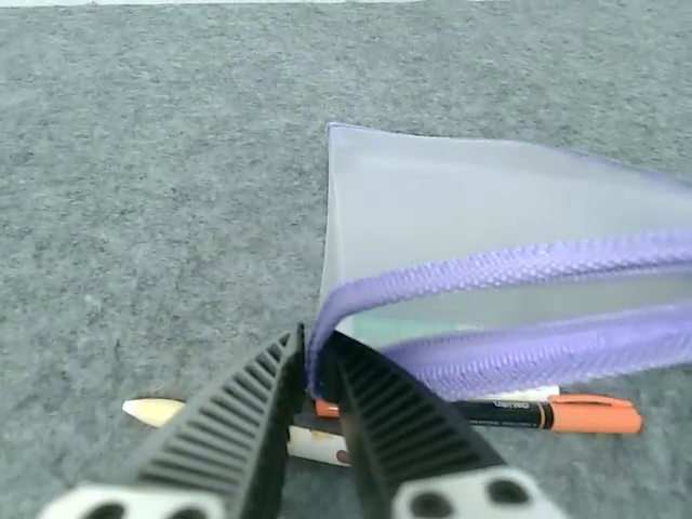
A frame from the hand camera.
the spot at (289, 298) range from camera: 24 cm
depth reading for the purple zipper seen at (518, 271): 11 cm
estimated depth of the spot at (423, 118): 35 cm
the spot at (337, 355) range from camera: 12 cm
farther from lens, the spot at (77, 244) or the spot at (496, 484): the spot at (77, 244)
